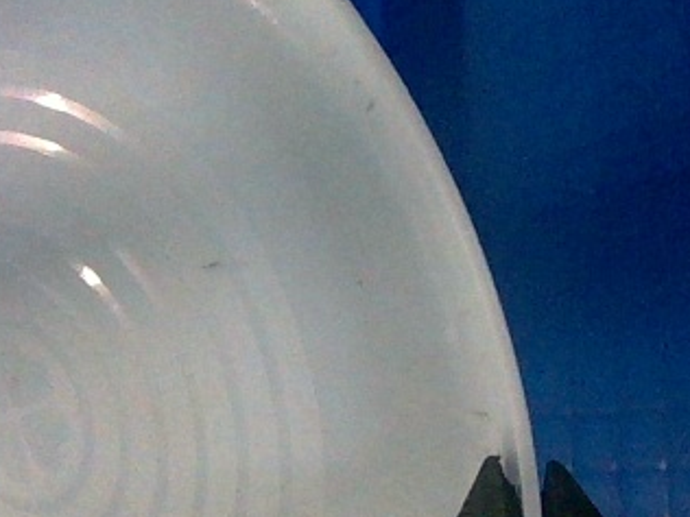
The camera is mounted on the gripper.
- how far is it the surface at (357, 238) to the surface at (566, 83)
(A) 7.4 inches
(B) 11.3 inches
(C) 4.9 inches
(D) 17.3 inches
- B
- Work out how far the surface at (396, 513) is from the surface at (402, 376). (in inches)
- 0.7 inches.
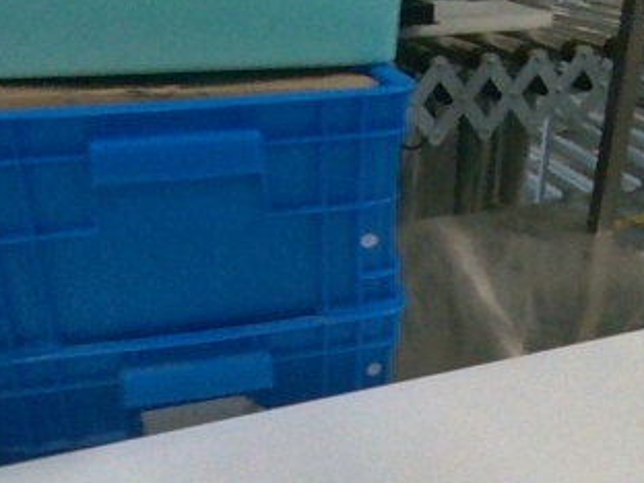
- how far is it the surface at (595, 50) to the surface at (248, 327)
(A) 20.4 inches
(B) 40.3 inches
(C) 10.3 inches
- B
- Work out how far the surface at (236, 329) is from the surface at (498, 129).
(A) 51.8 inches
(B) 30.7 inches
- A
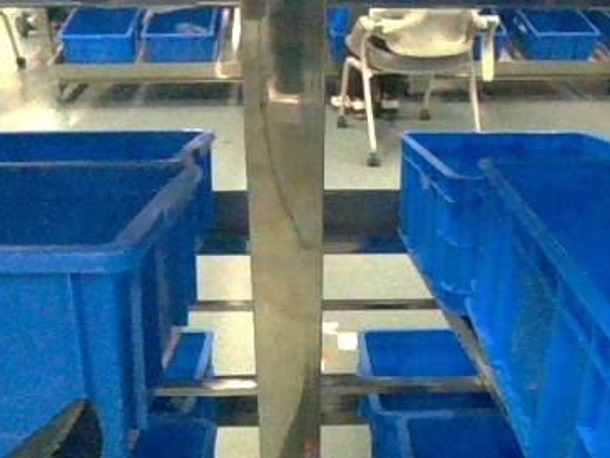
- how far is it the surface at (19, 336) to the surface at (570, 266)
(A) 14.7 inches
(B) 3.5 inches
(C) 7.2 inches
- A
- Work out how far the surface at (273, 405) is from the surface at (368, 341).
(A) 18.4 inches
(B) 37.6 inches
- B
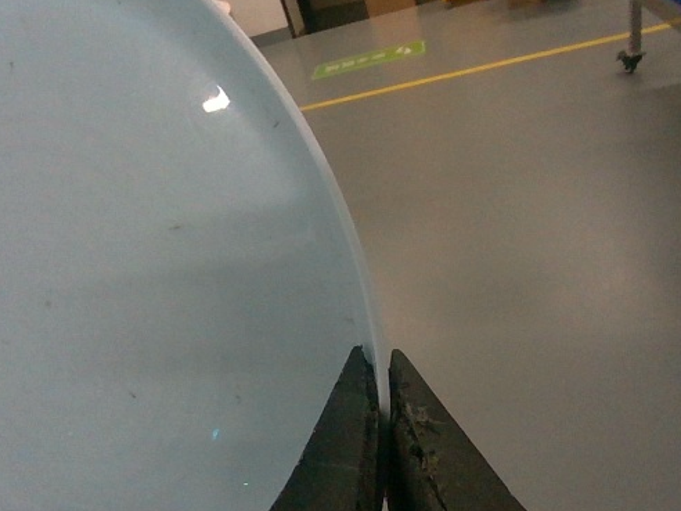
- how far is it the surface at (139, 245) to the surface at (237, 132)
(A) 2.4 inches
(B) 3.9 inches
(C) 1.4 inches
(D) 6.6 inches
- C
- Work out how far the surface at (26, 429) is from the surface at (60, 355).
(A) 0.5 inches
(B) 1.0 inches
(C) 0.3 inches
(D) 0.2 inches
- B
